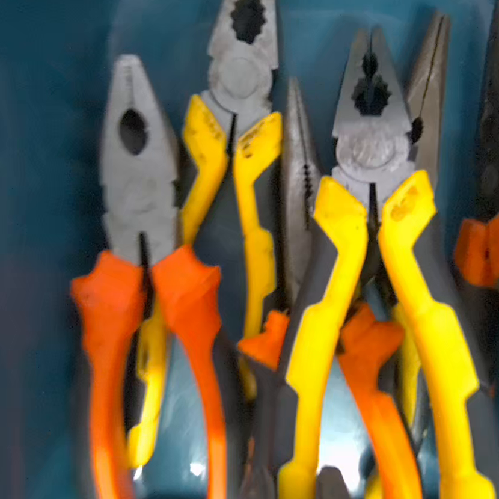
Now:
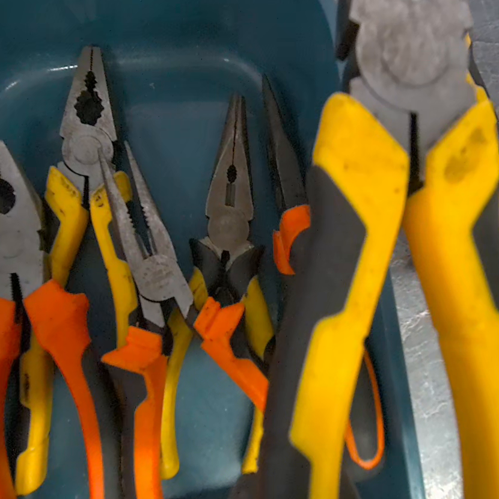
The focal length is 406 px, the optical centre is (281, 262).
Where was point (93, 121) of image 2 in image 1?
[251, 37]
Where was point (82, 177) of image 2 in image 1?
[230, 114]
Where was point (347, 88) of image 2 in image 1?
moved
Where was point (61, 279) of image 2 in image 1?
[191, 239]
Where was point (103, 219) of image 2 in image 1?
[248, 175]
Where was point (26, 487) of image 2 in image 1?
[138, 460]
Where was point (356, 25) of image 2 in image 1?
moved
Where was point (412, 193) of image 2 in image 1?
moved
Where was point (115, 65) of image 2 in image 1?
out of view
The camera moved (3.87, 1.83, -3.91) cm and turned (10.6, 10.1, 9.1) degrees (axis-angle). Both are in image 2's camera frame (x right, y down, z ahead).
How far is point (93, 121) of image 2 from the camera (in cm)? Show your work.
Match in image 1: (251, 37)
Lens distortion: small, but non-square pixels can throw off triangulation
Depth ≈ 17.8 cm
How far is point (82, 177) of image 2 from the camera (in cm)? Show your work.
Match in image 1: (230, 114)
Lens distortion: small, but non-square pixels can throw off triangulation
Depth ≈ 17.2 cm
